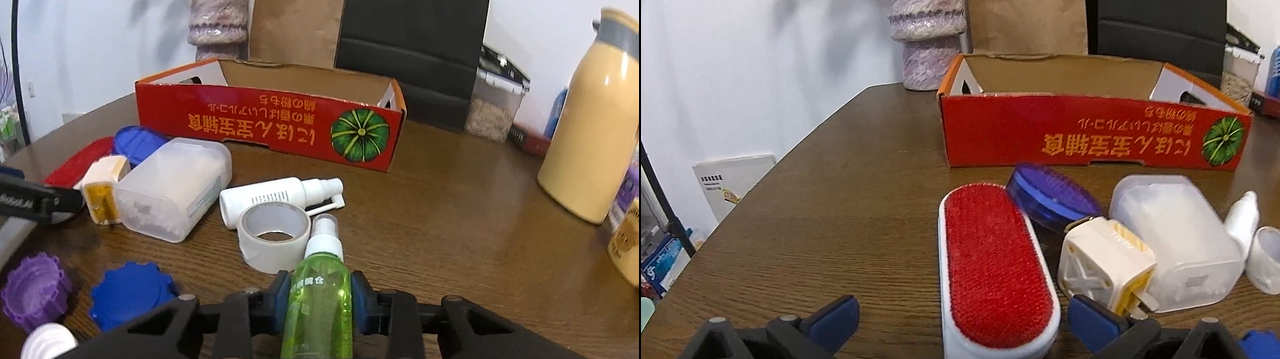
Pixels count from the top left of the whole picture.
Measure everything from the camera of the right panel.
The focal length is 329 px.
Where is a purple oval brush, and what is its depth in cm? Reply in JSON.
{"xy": [1051, 200], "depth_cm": 19.0}
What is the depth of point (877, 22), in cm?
57.6
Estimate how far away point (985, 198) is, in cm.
21.0
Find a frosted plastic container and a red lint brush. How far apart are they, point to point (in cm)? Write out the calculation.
Frosted plastic container: at (1177, 240), depth: about 15.5 cm
Red lint brush: at (995, 271), depth: about 16.0 cm
Difference across the image: about 10.5 cm
Depth difference = 16.0 - 15.5 = 0.5 cm
Total distance = sqrt(difference across the image^2 + depth difference^2) = sqrt(10.5^2 + 0.5^2) = 10.5 cm
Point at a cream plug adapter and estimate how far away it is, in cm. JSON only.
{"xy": [1102, 266], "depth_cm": 14.2}
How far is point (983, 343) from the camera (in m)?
0.13
